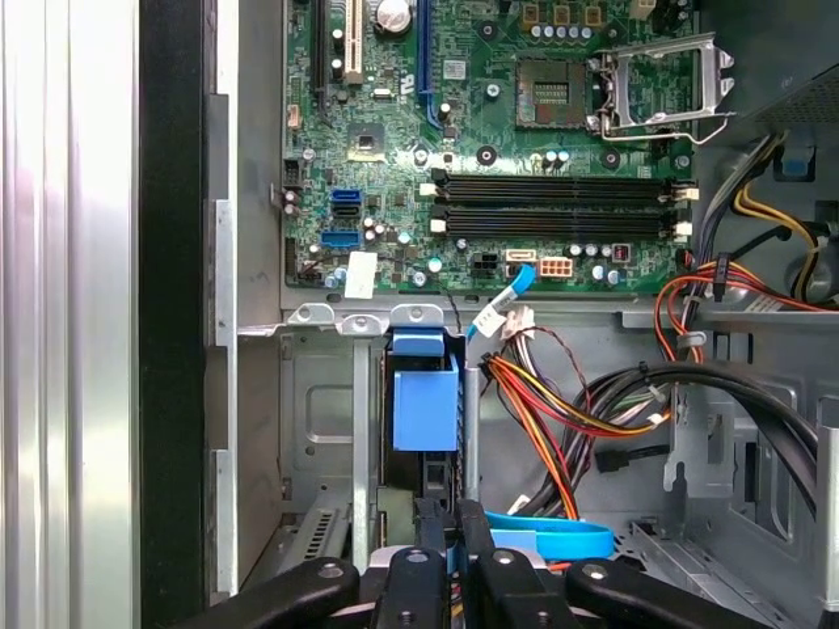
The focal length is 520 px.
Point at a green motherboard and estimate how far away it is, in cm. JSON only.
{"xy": [438, 125], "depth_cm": 30.2}
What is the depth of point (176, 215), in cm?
15.0
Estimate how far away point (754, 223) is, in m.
0.32
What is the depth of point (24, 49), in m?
0.32
